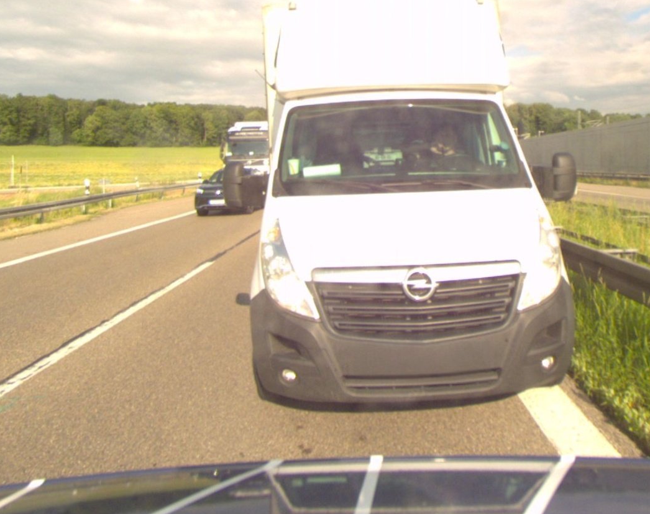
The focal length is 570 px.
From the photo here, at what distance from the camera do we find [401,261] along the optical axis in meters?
3.19

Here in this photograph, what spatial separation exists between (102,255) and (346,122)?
31.2 ft

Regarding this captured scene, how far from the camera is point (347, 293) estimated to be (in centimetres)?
313

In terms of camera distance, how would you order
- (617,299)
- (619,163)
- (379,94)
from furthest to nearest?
(619,163) → (617,299) → (379,94)

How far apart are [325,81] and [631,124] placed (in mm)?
54348

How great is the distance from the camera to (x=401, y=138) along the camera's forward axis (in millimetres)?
5078

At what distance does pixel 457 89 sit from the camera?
4149 millimetres

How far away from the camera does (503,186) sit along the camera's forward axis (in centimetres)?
391

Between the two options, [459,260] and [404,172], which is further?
[404,172]

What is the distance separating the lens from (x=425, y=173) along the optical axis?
4865mm

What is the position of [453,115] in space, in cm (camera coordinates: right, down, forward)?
(103, -111, 426)

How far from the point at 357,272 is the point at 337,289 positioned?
0.55 feet

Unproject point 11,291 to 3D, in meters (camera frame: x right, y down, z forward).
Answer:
(-4.56, 0.45, 9.03)

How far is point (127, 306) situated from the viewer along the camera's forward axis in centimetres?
757

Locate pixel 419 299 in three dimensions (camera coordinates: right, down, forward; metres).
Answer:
(0.53, 0.22, 3.10)

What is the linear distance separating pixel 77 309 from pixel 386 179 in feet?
15.9

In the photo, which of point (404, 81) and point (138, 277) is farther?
point (138, 277)

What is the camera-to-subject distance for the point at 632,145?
4922cm

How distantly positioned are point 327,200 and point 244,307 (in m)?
0.81

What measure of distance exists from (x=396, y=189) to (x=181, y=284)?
5.65 metres

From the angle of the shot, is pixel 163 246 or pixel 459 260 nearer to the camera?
pixel 459 260

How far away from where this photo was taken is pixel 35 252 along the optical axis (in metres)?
13.5

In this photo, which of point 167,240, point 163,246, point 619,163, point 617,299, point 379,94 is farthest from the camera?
point 619,163
